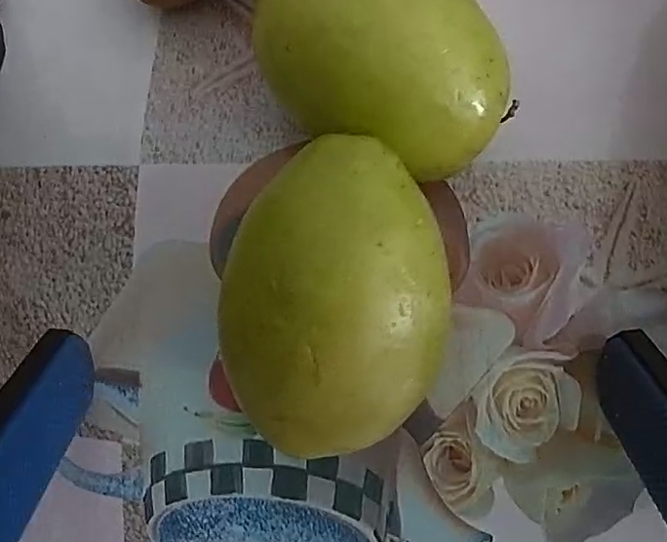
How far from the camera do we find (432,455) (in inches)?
4.64

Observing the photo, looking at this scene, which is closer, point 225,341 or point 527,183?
point 225,341

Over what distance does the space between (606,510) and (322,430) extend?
0.227 feet

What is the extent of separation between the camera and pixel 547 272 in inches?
4.80

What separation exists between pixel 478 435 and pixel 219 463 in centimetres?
5.3

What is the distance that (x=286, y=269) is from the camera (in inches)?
3.47

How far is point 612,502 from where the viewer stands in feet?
0.372

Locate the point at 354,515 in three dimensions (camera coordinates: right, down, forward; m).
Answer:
(0.004, 0.051, 0.117)

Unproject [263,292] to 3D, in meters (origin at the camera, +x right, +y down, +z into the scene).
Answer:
(-0.010, 0.003, 0.090)

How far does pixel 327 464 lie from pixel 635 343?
6.5 centimetres

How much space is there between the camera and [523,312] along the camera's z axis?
0.121m

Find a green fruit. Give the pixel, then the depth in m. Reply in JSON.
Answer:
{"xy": [334, 293], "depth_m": 0.086}

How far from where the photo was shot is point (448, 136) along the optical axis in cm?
10.0

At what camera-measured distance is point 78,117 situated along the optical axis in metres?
0.134

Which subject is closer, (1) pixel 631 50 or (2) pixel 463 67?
(2) pixel 463 67

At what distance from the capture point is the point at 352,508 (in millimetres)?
117

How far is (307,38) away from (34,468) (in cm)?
8.6
